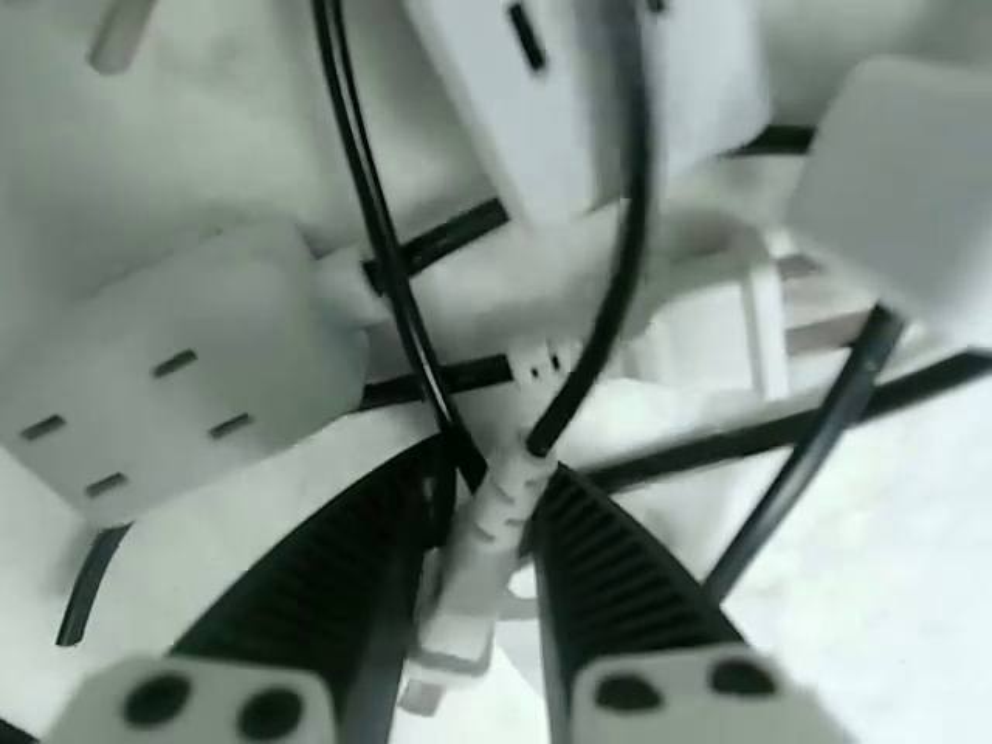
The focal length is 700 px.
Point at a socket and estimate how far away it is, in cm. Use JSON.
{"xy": [171, 388], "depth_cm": 10.0}
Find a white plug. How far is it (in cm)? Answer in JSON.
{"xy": [467, 599], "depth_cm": 11.3}
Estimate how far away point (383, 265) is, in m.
0.097
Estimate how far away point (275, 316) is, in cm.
9.9
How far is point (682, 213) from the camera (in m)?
0.103
